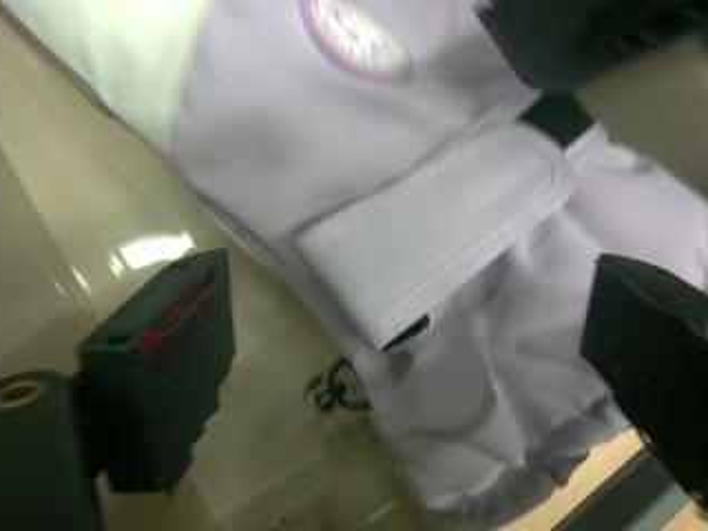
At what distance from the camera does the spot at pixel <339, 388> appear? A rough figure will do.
6 in
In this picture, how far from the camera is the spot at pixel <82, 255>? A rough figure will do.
6 in
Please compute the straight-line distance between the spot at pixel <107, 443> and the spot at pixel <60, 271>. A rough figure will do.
4 in
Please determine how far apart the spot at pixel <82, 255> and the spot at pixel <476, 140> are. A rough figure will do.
5 in
